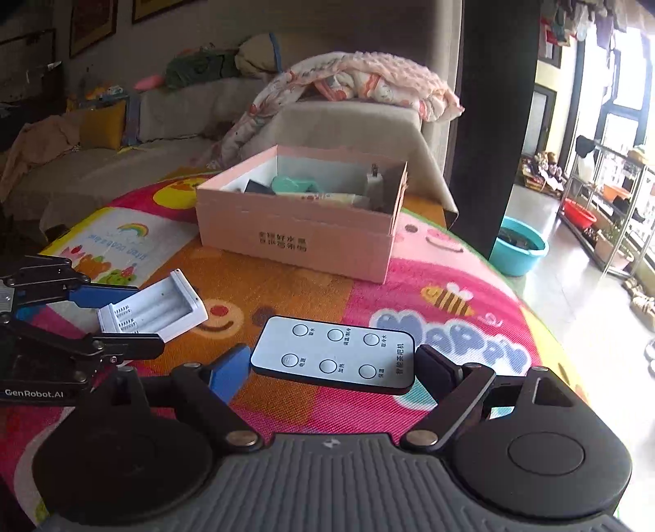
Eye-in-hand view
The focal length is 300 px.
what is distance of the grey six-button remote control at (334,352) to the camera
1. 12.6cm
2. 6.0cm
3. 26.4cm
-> 1
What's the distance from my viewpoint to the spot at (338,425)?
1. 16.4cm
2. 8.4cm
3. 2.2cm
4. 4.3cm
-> 1
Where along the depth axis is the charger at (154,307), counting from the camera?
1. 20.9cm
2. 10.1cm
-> 1
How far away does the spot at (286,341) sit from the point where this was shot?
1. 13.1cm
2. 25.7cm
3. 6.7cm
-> 1
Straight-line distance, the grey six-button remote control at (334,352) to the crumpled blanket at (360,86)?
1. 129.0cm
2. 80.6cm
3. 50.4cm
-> 3
